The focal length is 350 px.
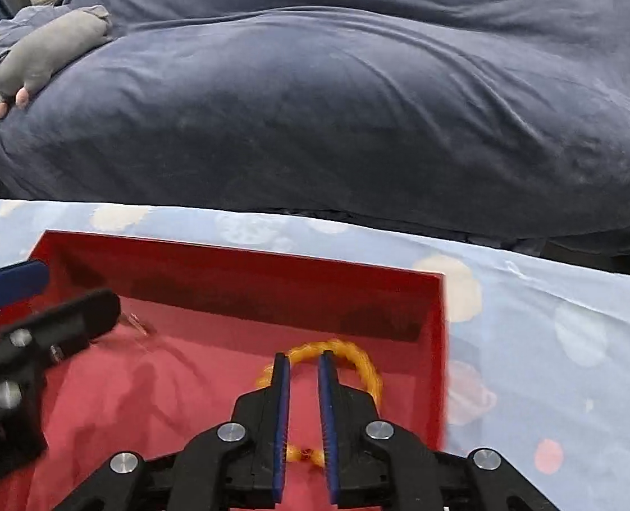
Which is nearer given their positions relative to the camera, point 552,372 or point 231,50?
point 552,372

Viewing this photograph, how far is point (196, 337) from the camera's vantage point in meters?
0.185

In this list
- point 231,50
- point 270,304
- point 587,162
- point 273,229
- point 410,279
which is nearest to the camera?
point 410,279

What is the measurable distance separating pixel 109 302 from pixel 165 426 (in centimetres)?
8.0

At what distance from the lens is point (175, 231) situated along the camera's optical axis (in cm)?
23.8

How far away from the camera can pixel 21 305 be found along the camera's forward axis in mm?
157

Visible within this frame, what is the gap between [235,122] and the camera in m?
0.596

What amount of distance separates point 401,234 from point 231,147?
0.497 metres

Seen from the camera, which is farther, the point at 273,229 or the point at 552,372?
the point at 273,229

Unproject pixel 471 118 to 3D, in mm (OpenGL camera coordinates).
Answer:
(271, 241, -526)

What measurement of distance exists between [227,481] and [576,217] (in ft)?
2.559

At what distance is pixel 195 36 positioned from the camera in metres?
0.701

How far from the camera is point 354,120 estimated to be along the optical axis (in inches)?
22.33

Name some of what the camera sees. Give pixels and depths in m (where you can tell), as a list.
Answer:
- box (245, 261): 0.164 m
- bracelet (360, 359)
- tablecloth (581, 351): 0.165 m

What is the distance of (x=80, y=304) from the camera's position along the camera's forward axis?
102 mm

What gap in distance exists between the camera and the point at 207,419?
156mm

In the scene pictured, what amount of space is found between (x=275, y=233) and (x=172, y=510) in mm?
195

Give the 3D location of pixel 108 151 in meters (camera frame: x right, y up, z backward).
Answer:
(-0.464, 0.245, -0.666)
